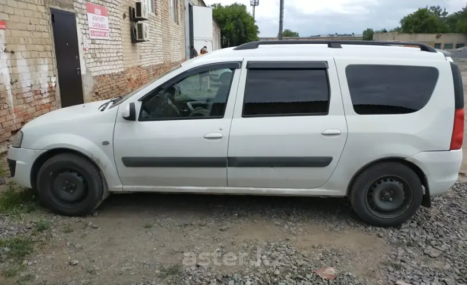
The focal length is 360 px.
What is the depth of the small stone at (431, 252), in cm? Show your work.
Opposite edges: (424, 248), (440, 255)
Real size ~ 15.1 cm
Apparent size = sqrt((440 - 424)**2 + (255 - 248)**2) = 17 px
Distance = focal length * real size / apparent size = 360 * 15.1 / 17 = 319.8 cm
